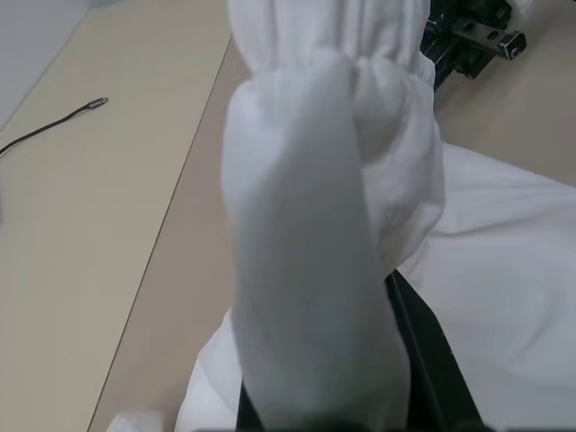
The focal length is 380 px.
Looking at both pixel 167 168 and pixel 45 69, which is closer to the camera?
pixel 167 168

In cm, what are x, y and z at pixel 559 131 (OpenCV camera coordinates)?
(18.1, -5.7, 24.6)

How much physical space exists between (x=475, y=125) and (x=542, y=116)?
1.70 inches

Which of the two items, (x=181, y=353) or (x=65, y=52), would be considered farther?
(x=65, y=52)

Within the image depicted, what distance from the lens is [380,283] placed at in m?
0.064

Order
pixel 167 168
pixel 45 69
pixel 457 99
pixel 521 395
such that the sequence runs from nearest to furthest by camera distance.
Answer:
1. pixel 521 395
2. pixel 457 99
3. pixel 167 168
4. pixel 45 69

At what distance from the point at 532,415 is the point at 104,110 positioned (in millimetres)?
559

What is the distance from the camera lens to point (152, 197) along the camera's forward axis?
37.3 cm

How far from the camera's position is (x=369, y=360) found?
0.063 metres

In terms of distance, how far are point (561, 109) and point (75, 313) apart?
16.21 inches

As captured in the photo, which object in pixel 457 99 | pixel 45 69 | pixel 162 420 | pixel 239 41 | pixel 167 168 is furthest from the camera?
pixel 45 69

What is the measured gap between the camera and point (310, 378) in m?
0.062

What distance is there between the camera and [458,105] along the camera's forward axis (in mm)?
287

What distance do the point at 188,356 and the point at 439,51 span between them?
0.924 feet

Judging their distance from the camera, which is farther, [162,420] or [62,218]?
[62,218]

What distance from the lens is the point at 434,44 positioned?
274 mm

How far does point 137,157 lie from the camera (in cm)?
42.4

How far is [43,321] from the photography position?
332mm

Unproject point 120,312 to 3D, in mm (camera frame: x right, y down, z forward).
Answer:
(-135, 78, 301)

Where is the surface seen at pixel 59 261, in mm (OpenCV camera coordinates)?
(-228, 46, 371)

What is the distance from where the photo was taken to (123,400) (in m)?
0.254

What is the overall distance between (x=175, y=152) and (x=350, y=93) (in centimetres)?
36.9

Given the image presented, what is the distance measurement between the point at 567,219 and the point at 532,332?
0.071m
